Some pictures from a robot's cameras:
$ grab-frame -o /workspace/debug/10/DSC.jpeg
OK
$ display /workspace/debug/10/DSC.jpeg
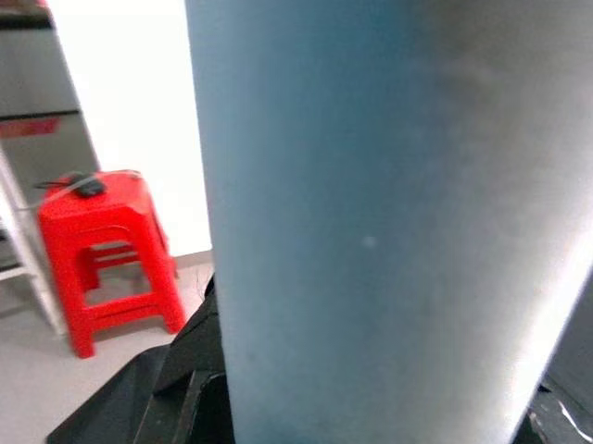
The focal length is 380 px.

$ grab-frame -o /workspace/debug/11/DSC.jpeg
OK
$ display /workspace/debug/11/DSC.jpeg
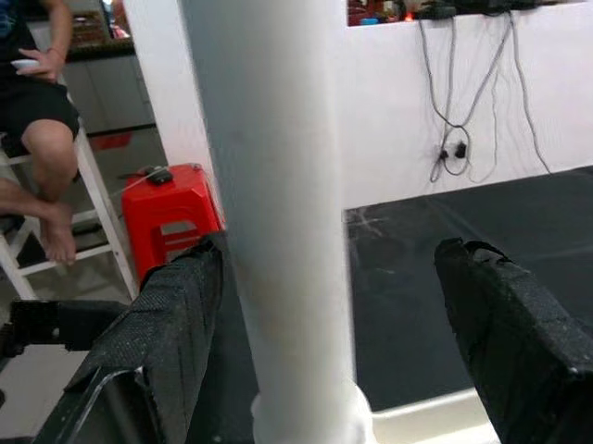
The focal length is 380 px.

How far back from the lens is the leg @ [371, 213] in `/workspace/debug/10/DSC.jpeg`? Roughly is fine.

0.04m

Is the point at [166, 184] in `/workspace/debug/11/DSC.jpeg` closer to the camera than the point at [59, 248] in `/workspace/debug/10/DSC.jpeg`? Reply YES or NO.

NO

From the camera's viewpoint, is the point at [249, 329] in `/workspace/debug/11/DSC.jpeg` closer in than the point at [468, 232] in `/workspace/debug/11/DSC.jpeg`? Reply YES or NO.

YES

